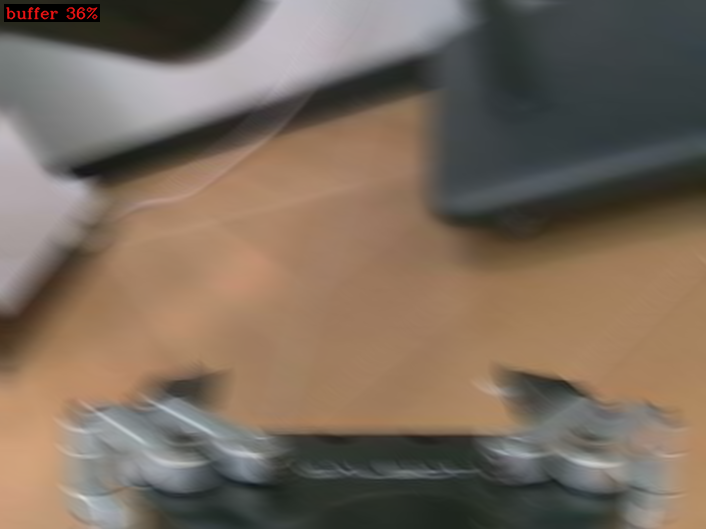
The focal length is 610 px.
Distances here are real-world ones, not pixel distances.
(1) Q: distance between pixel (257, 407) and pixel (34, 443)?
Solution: 0.252 m
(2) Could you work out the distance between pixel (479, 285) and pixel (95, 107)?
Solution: 0.802 m
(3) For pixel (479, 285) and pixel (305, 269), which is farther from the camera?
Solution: pixel (305, 269)
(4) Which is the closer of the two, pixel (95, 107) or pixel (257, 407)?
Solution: pixel (257, 407)
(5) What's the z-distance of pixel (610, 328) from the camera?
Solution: 0.447 m
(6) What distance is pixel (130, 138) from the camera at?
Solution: 1.059 m
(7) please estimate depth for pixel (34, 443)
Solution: 0.593 m
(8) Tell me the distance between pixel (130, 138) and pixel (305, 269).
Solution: 0.580 m
